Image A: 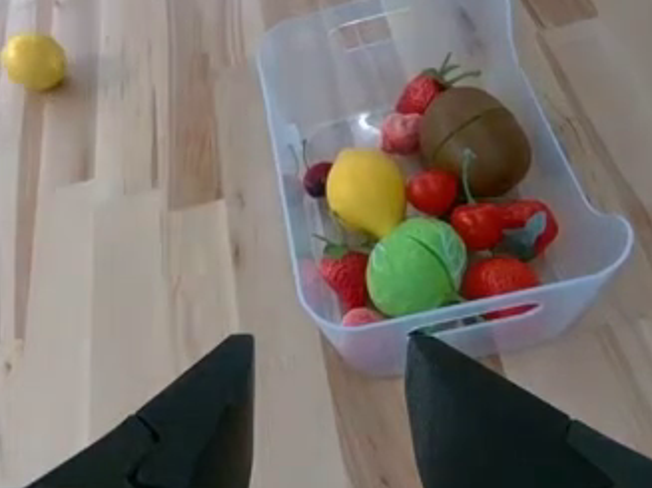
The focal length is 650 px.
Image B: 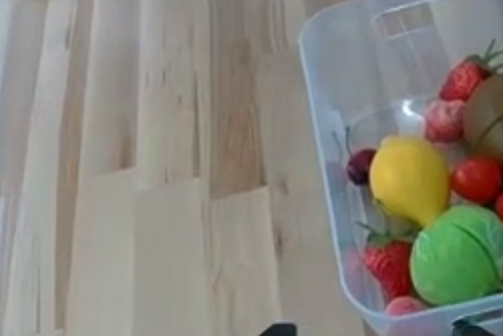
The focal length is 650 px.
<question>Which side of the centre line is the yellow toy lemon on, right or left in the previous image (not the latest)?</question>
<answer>left</answer>
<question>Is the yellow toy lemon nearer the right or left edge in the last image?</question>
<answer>right</answer>
